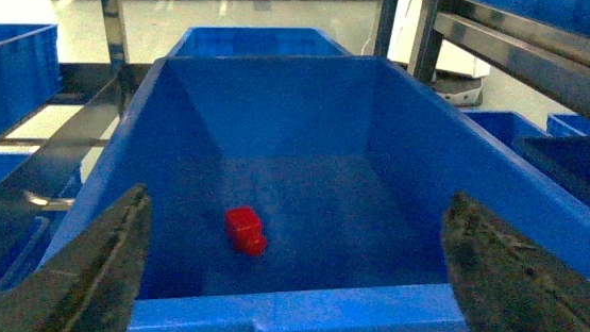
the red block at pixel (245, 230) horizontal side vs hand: left
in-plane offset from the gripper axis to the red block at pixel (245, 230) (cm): 2.5 left and 29.2 down
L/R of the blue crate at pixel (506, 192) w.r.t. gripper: right
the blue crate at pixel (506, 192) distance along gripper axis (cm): 19.4
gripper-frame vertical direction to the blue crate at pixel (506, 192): down
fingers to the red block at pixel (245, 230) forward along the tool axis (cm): 26.5
